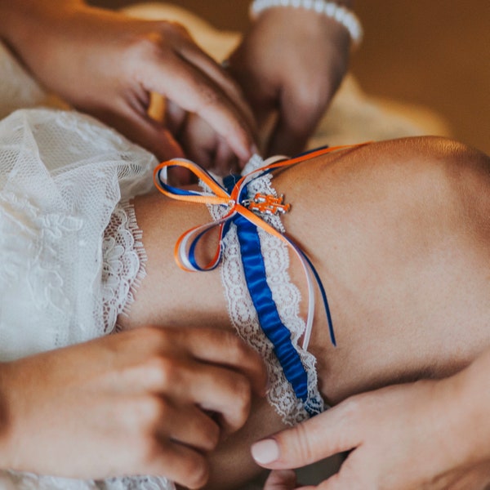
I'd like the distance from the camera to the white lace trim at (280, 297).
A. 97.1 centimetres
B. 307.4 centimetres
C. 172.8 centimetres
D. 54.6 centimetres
D
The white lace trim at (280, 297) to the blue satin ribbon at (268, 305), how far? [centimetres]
0.9 centimetres
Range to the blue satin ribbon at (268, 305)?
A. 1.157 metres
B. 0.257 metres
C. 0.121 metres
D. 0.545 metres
D
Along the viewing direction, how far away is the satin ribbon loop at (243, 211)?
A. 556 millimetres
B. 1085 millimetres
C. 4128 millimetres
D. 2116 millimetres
A
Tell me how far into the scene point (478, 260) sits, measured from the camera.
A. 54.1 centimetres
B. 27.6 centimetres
A
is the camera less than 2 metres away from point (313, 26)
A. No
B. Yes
B
